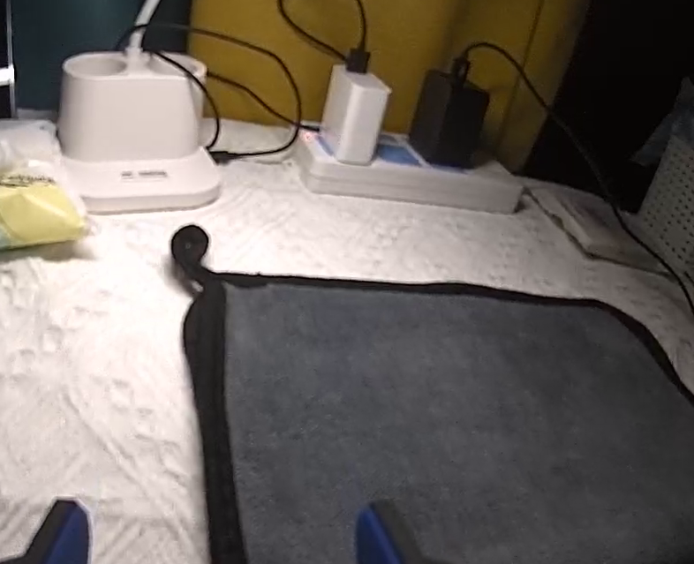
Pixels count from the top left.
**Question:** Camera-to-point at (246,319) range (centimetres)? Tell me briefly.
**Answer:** 23.7 centimetres from the camera.

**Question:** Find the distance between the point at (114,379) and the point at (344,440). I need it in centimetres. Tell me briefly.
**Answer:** Around 9.3 centimetres.

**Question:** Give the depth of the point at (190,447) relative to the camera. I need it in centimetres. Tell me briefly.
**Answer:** 18.1 centimetres from the camera.

